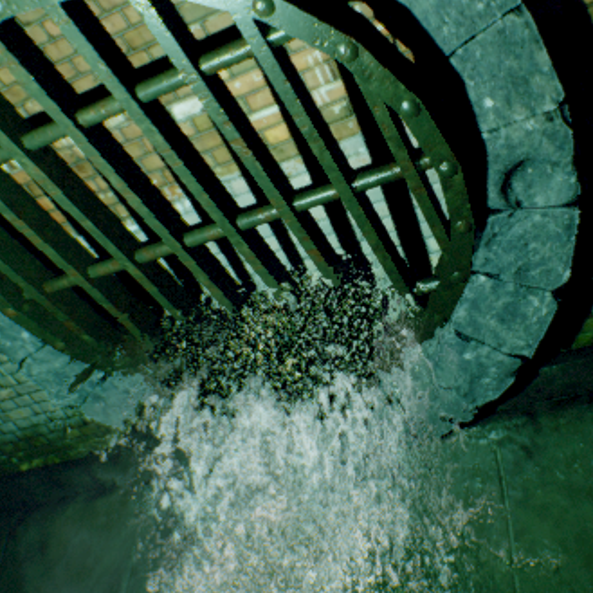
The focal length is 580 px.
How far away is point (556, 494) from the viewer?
9.63 feet

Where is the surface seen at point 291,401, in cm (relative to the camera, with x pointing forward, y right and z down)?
(354, 0, 60)

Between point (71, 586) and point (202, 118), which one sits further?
point (71, 586)

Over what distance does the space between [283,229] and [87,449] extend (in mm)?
2532

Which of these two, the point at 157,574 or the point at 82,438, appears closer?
the point at 157,574

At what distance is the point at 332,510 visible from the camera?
359 cm

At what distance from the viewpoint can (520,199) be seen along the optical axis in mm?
2391

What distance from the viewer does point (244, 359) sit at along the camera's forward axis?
3664 mm

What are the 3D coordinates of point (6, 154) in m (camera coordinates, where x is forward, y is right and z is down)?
(2.67, -1.22, -0.63)

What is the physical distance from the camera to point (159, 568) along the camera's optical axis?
13.3 feet

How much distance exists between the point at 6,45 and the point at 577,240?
261 cm

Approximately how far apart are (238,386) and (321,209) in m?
1.28

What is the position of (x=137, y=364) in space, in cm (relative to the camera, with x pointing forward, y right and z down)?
(367, -90, 38)

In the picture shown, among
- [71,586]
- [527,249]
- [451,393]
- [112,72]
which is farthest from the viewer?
[71,586]

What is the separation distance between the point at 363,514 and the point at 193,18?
2787 mm

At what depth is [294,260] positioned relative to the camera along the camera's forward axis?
3245mm

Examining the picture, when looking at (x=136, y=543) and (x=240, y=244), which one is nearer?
(x=240, y=244)

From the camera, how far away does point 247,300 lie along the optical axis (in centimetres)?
328

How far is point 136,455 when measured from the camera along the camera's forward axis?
14.4 feet

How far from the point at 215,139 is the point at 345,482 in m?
2.14

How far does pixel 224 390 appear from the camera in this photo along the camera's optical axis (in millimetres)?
3683

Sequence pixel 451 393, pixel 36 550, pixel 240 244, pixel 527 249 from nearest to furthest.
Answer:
pixel 527 249
pixel 240 244
pixel 451 393
pixel 36 550

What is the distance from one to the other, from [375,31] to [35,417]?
147 inches
